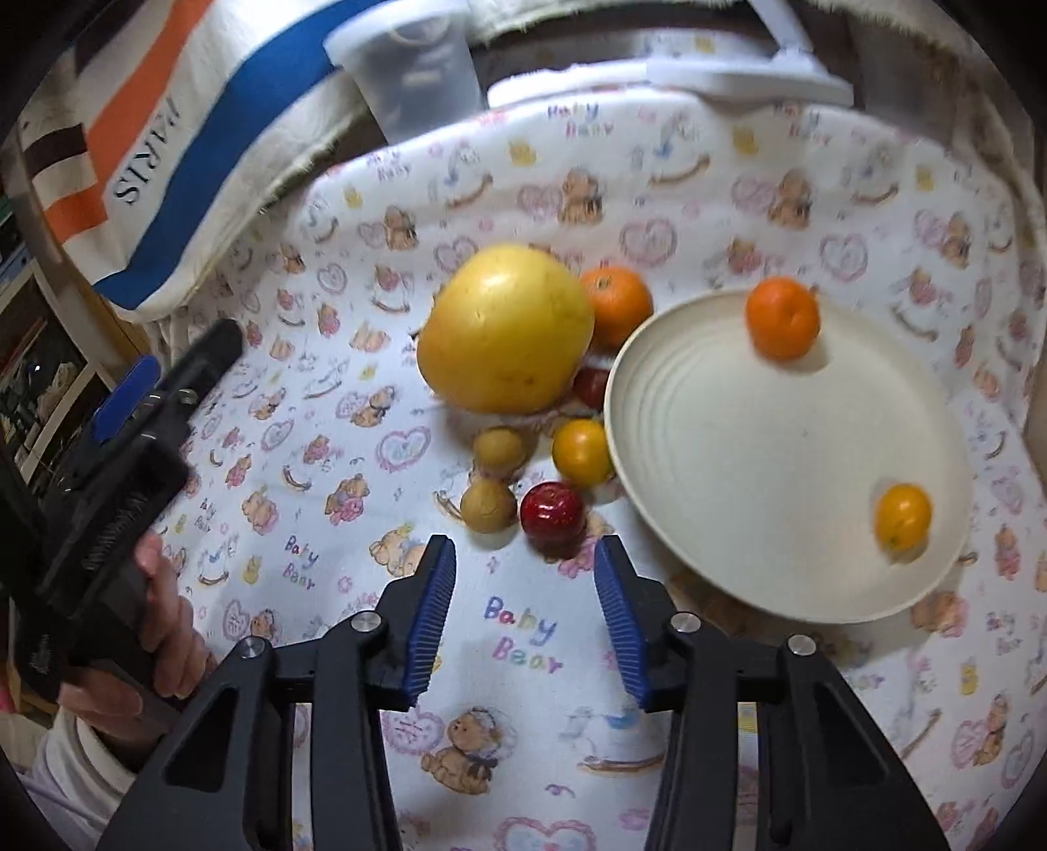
Query: Between the red fruit located at 550,509 and the small orange fruit located at 783,320, which would max() with key set to pixel x return, the small orange fruit located at 783,320 or the red fruit located at 550,509?
A) the red fruit B) the small orange fruit
Result: B
Query: To move the view from the small orange fruit located at 783,320 over to the red fruit located at 550,509, should the camera pan right or left?
A) left B) right
Result: A
Query: Sliding a ruler held flat across the picture from its bottom edge upward, which of the small orange fruit located at 783,320 or the red fruit located at 550,509 does the ruler reach first?
A) the red fruit B) the small orange fruit
Result: A
